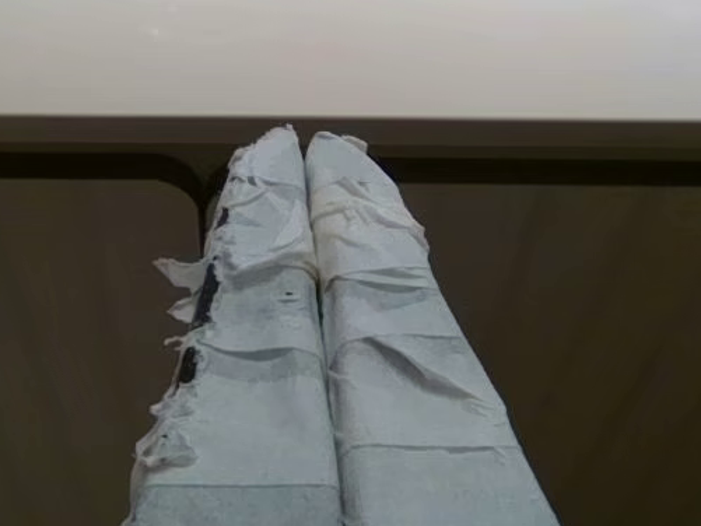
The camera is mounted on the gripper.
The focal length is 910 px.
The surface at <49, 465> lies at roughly 606 mm from the camera.
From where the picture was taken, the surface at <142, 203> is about 411 mm away.
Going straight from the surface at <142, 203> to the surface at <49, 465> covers 278 mm.
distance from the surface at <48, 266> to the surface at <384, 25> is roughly 202 mm
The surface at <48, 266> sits 444 mm from the camera.
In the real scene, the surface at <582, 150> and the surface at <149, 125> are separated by 189 mm, point to point.
